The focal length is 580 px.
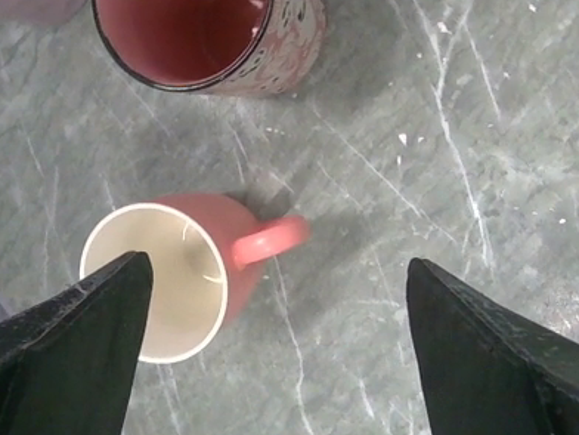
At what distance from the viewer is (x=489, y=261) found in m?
0.346

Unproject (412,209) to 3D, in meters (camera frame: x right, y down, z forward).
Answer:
(0.075, -0.005, 0.352)

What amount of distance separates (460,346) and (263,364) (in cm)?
29.4

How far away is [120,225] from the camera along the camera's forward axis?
0.298 m

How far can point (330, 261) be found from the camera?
37.1cm

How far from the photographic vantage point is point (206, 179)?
383 mm

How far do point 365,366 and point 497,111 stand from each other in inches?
6.99

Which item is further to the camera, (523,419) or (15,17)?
(15,17)

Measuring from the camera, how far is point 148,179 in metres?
0.393

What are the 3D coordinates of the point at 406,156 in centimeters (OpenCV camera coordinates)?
(7.0, -3.7, 34.8)

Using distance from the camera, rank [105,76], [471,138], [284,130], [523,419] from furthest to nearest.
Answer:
[105,76]
[284,130]
[471,138]
[523,419]

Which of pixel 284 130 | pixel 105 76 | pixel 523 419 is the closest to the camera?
pixel 523 419

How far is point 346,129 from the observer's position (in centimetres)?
35.4

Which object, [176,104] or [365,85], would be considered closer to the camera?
[365,85]

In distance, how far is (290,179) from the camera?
0.368 metres

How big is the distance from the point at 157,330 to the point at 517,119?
0.235 metres

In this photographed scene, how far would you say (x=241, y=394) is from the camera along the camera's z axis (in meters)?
0.403

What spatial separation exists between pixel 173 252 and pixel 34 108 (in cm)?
14.7

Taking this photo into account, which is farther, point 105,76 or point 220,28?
point 105,76

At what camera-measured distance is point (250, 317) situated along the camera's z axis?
0.392 m

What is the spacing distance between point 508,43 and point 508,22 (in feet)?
0.037

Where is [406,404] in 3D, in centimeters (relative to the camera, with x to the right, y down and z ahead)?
(7.5, 11.9, 37.5)

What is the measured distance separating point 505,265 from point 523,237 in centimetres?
2.0
